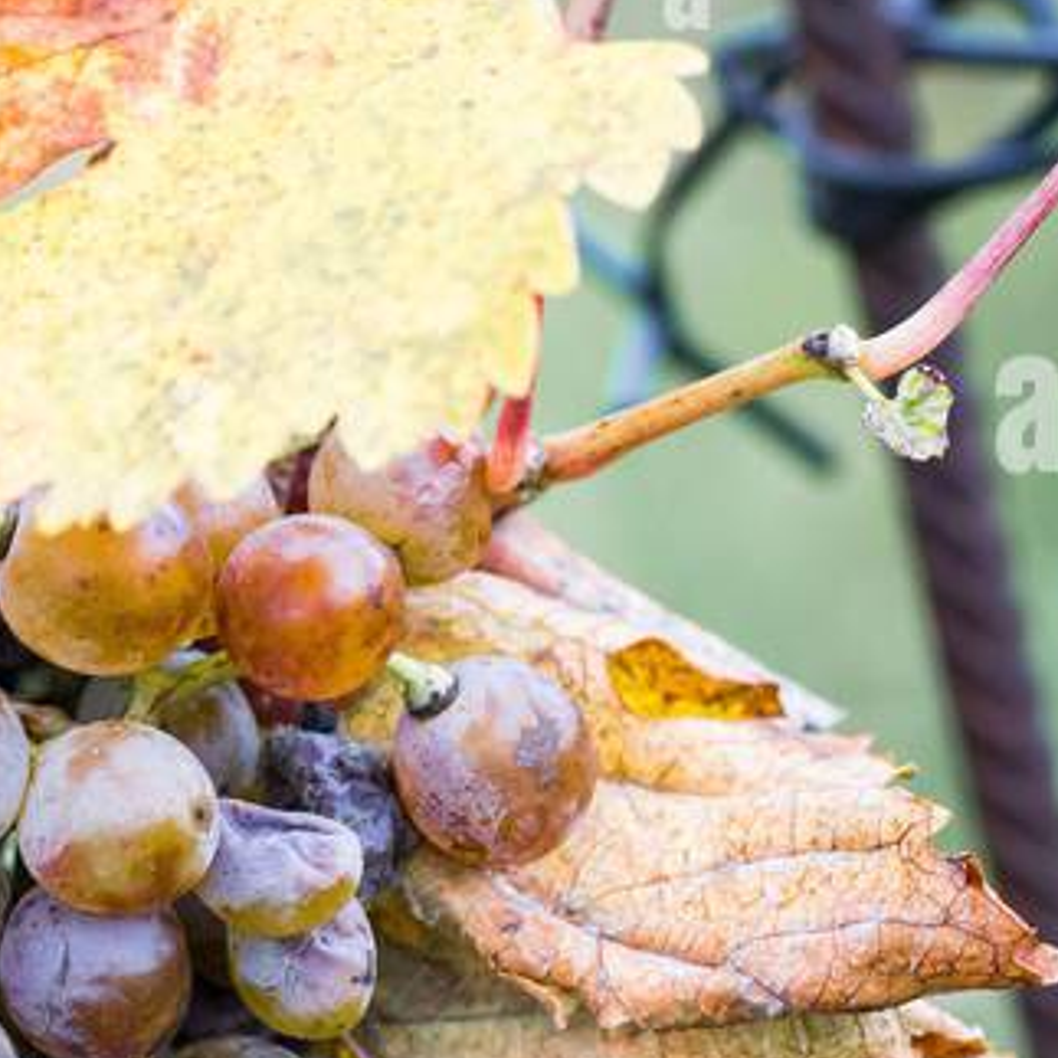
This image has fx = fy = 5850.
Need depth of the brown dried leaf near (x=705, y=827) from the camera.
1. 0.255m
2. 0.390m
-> 2. 0.390m
